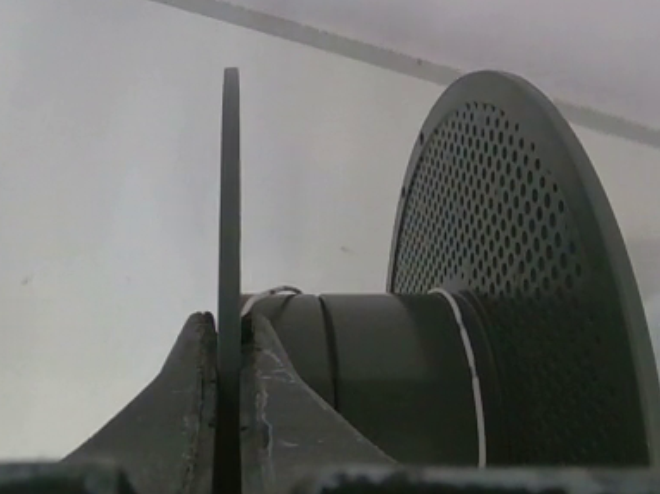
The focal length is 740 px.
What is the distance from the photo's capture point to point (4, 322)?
43.1 centimetres

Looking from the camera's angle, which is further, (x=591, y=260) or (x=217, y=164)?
(x=217, y=164)

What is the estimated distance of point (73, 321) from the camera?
1.468ft

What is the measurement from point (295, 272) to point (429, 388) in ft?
1.122

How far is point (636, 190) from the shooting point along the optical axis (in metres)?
0.669

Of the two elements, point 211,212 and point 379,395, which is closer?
point 379,395

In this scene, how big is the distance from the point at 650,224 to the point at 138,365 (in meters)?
0.447

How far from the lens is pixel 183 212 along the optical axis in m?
0.506

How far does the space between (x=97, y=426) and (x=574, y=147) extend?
35.2cm

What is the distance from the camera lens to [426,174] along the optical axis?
0.748 ft

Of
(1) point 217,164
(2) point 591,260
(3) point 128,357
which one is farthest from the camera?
(1) point 217,164

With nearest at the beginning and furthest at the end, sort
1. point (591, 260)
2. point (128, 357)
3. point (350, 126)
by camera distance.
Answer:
1. point (591, 260)
2. point (128, 357)
3. point (350, 126)

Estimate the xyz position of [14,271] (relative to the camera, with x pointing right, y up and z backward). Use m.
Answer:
(-0.199, -0.015, -0.447)

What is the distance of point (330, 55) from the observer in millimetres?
614

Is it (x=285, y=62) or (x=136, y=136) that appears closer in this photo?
(x=136, y=136)

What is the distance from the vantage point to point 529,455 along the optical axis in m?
0.163

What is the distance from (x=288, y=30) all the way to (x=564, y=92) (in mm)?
256

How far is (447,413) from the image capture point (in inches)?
6.97

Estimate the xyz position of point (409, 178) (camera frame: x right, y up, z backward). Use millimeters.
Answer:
(24, 22, -240)

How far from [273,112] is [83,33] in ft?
0.510

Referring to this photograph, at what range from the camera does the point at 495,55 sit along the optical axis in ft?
2.149

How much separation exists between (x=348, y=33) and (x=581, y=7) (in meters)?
0.183

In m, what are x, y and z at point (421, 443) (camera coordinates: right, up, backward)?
(0.020, -0.044, -0.171)
